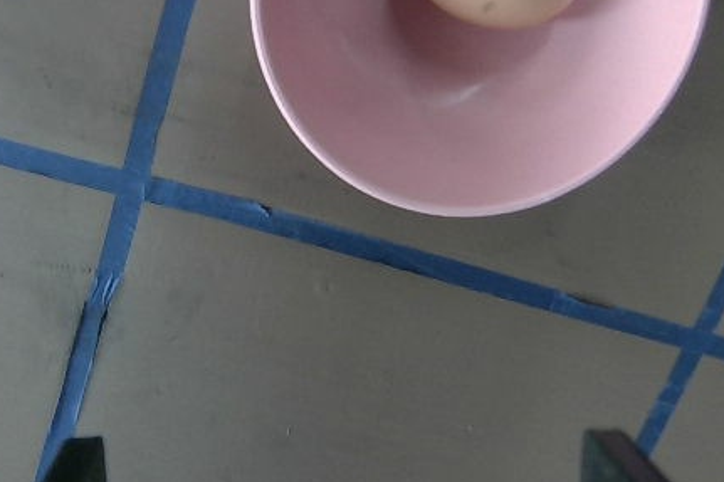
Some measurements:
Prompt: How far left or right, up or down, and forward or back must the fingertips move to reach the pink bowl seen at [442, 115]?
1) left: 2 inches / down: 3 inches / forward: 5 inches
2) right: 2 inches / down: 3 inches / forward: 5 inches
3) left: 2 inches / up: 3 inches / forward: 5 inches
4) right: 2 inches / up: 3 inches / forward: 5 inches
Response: 4) right: 2 inches / up: 3 inches / forward: 5 inches

